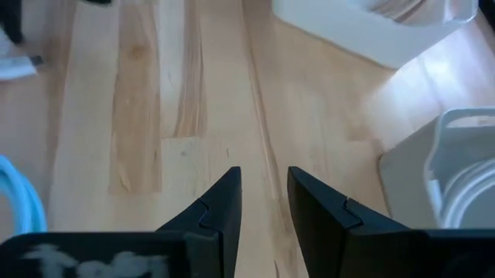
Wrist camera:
Turned upside down by a half turn, would the image show the light blue coil at [16, 188] in its left half?
No.
If the light blue coil at [16, 188] switched sides relative to the gripper, would it end up on the camera's right?
Yes.
